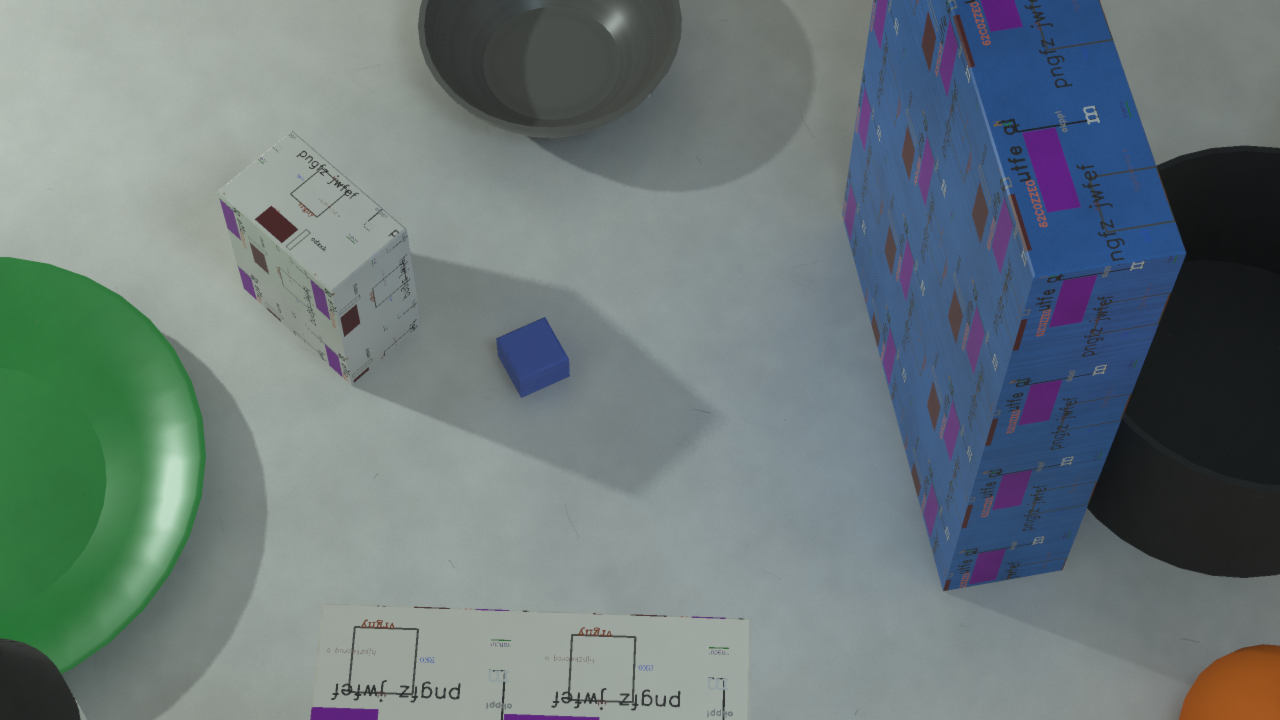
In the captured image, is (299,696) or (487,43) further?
(487,43)

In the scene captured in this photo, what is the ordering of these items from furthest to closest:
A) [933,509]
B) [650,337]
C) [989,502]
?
[650,337], [933,509], [989,502]

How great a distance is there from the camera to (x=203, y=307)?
3.837 feet

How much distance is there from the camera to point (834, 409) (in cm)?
114.6

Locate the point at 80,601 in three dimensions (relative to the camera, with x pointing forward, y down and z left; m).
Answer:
(1.087, 0.106, 0.245)

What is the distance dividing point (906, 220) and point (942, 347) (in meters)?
0.06

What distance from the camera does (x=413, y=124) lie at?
3.998 feet

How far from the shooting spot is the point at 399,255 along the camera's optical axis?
43.31 inches

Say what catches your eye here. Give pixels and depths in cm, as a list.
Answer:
- box (321, 256): 108.1 cm
- block (533, 357): 113.6 cm

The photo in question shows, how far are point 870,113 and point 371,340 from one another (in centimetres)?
24.9

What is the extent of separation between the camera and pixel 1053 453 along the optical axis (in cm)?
99.2

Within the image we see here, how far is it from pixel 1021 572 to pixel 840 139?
24.3 centimetres

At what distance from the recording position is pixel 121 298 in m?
1.14

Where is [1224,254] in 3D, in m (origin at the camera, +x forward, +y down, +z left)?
(1.174, -0.050, -0.276)

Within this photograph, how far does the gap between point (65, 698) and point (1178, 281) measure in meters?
0.55

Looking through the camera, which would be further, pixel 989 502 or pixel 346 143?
pixel 346 143

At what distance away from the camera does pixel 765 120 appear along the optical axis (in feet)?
4.00

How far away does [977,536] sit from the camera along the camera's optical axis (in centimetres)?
105.4
